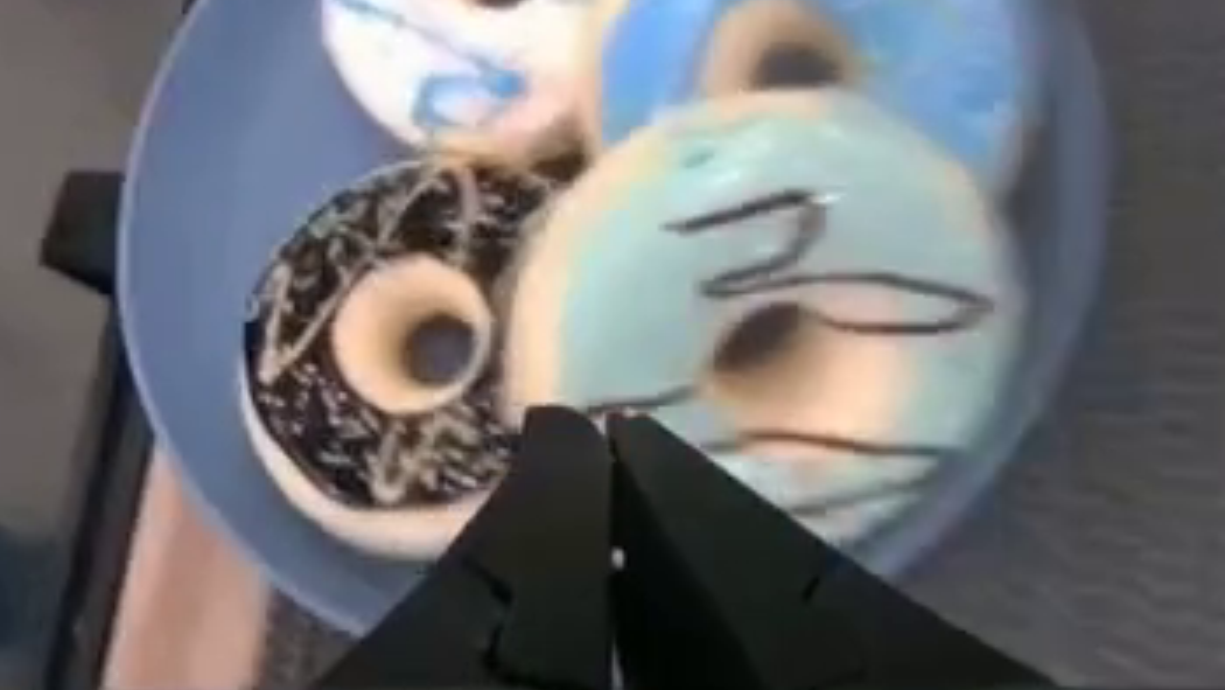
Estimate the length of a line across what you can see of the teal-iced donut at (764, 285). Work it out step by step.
Physical size ≈ 7.0 cm
Opposite edges: (555, 207), (1003, 378)
Apparent size = √((1003 − 555)² + (378 − 207)²) = 480 px
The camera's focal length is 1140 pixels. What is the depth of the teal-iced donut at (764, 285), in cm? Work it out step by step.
Depth = focal length × physical size / apparent size = 1140 × 7.0 / 480 = 16.6 cm
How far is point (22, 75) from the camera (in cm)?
138.6
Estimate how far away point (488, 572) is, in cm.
7.2
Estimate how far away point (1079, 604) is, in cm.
18.9
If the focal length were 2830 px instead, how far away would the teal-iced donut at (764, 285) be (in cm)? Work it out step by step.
Depth = focal length × physical size / apparent size = 2830 × 7.0 / 480 = 41.3 cm
